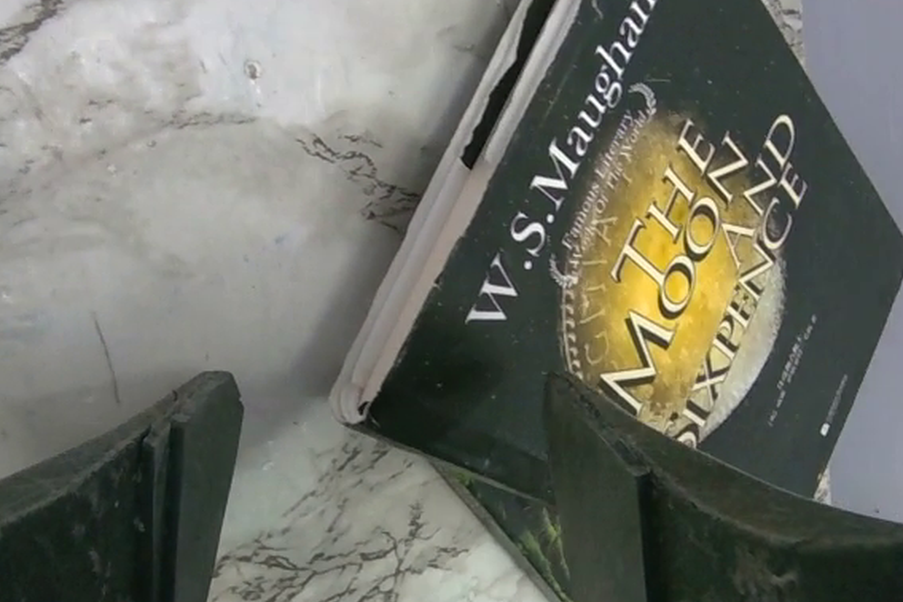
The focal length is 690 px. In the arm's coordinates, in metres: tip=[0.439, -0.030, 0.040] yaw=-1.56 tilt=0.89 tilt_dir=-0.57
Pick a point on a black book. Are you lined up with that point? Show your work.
Black book: at (658, 250)
Spot straight below the gripper: (387, 386)
Gap right in the picture ≈ 0.081 m
Gap up in the picture ≈ 0.025 m
Picture right, in the arm's axes = (cos(yaw), sin(yaw)) = (cos(-1.56), sin(-1.56)) = (0.011, -1.000)
Picture up, in the arm's axes = (-sin(yaw), cos(yaw)) = (1.000, 0.011)
Move = gap right × picture right + gap up × picture up = 0.081 × (0.011, -1.000) + 0.025 × (1.000, 0.011) = (0.026, -0.081) m
New position = tip + move = (0.439, -0.030) + (0.026, -0.081) = (0.465, -0.111) m
Distance to move = √(0.026² + (-0.081)²) = 0.085 m
Lined up (within 0.02 m)? 0.085 ≥ 0.02, so no
